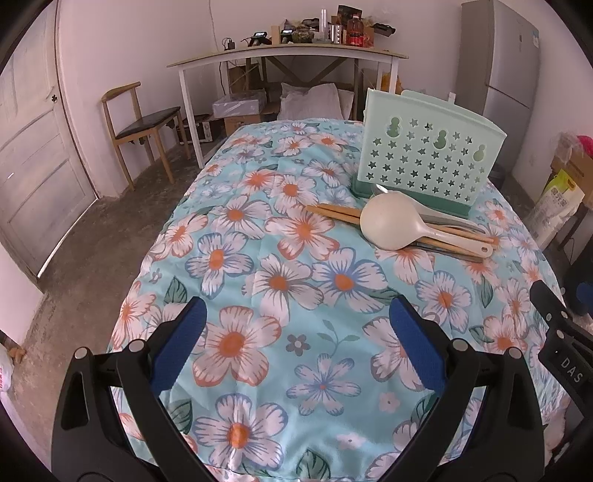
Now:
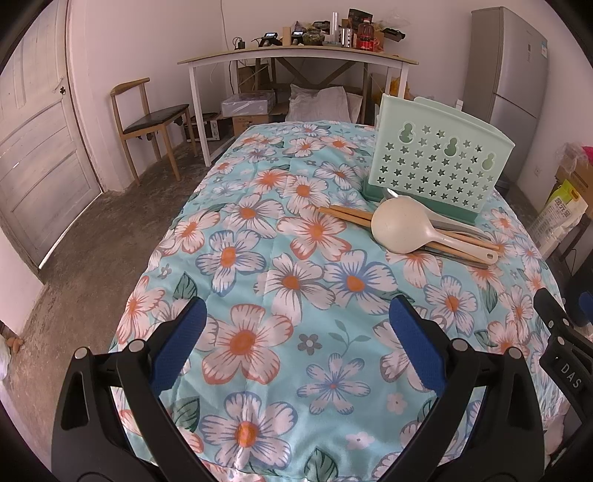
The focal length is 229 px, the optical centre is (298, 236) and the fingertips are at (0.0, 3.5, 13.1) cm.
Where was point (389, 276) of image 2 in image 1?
[379, 273]
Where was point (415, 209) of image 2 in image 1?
[405, 204]
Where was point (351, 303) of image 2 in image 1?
[340, 302]
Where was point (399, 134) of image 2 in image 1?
[386, 129]
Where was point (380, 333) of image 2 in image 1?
[370, 332]
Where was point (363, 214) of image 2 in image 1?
[351, 211]
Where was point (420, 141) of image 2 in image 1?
[407, 135]
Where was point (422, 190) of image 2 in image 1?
[412, 185]
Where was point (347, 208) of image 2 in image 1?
[335, 206]
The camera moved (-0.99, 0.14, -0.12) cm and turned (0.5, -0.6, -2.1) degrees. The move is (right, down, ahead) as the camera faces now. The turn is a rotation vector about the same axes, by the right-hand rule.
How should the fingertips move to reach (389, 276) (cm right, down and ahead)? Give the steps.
Match in image 1: (379, 273)
Lens distortion: small
With the camera's turn undone = (379, 273) rotated by (-0.5, 0.6, 2.1) degrees = (380, 278)
Disparity in x = 380 - 389 = -9 px, too small to triangulate
Depth ≈ 19.9 cm
Right of the camera ≈ 8.6 cm
Down from the camera ≈ 3.8 cm
Offset = (right, down, depth) - fingertips = (8.6, 3.8, 19.9) - (0.0, 3.5, 13.1) = (8.6, 0.3, 6.8) cm
Between the fingers? no
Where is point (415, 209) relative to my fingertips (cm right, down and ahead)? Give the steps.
Match in image 1: (405, 204)
Lens distortion: too large to triangulate
Depth ≈ 20.8 cm
Right of the camera ≈ 11.9 cm
Down from the camera ≈ -2.7 cm
Offset = (right, down, depth) - fingertips = (11.9, -2.7, 20.8) - (0.0, 3.5, 13.1) = (11.9, -6.2, 7.7) cm
Between the fingers? no
